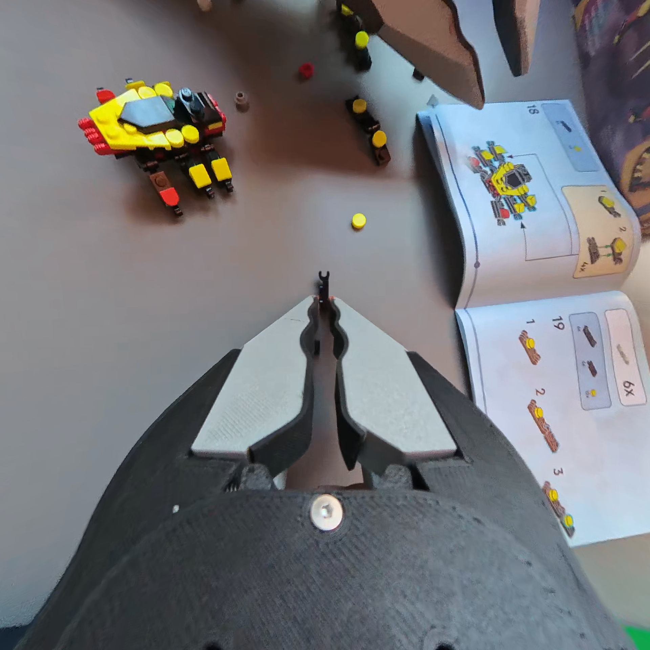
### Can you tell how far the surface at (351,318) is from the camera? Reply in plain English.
Roughly 114 millimeters.

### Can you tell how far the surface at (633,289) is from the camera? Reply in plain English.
Roughly 166 millimeters.

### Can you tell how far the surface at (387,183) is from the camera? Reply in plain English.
Roughly 166 millimeters.

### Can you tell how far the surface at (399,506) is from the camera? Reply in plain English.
Roughly 51 millimeters.

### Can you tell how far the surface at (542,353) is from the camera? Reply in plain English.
Roughly 154 millimeters.

